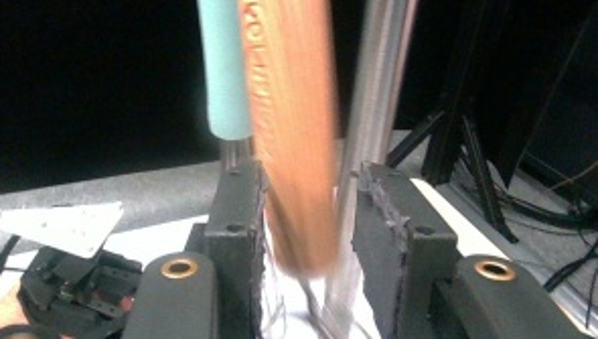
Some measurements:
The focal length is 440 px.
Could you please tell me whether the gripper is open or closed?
Partly open
Range to the spot at pixel (55, 309) in metres?
0.30 m.
Report the depth value at the wooden handle at (290, 100). Report lengths in metres.
0.12 m.
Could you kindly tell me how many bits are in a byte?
Eight bits
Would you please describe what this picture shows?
A close-up view shows two dark gripper jaws around a blurred orange-brown wooden piece, with a teal rod, a shiny metal shaft, and black stands and cables in the background.
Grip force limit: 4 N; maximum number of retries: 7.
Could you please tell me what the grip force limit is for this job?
4 N
